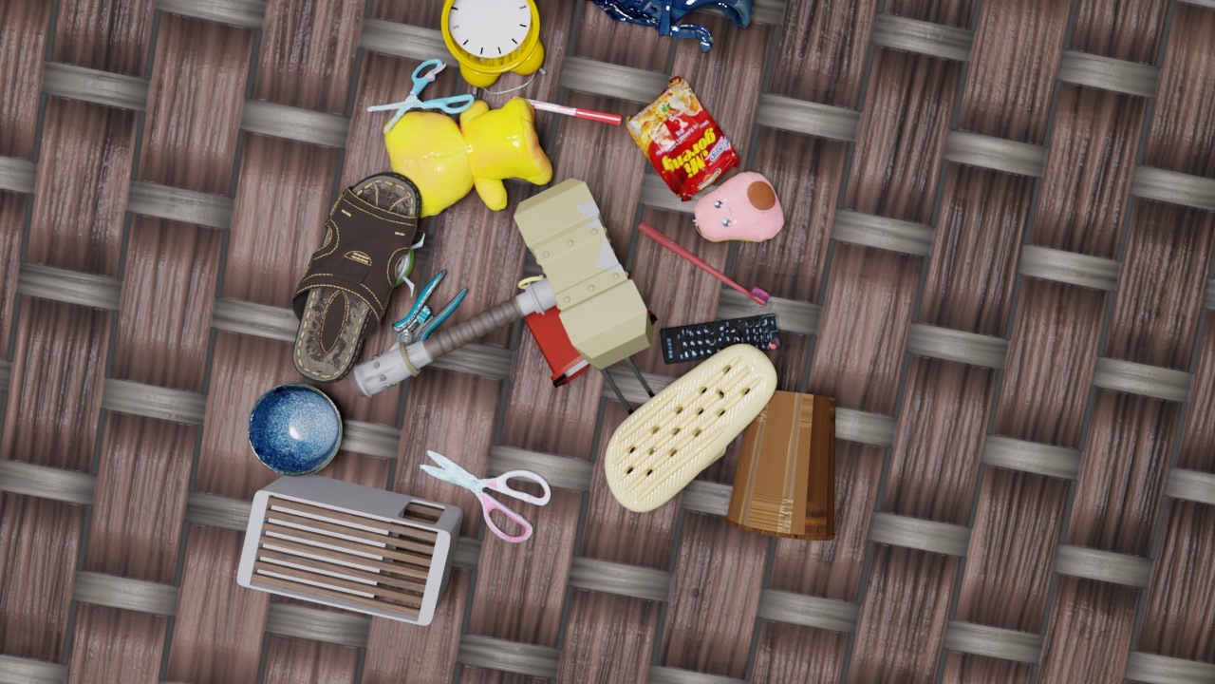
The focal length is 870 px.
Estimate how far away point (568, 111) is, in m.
1.081
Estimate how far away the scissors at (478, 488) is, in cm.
111.3
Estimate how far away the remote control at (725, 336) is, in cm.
110.6
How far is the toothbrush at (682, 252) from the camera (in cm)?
110.1
